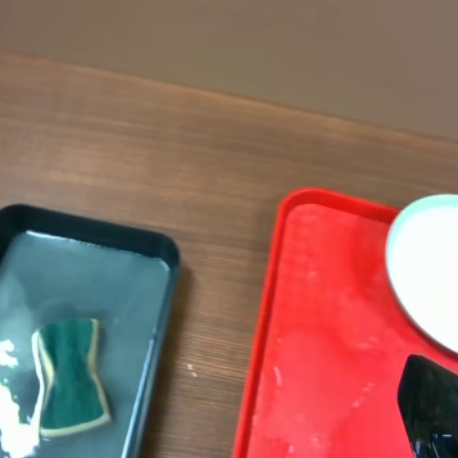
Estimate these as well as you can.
Prompt: If the camera image were accidentally flipped horizontally once, which side of the gripper would the green-topped sponge be on, left or right?
Response: right

Prompt: On which side of the green-topped sponge, left or right as the camera sees it, should a brace go so it doesn't tip when the gripper pushes it sideways?
Response: left

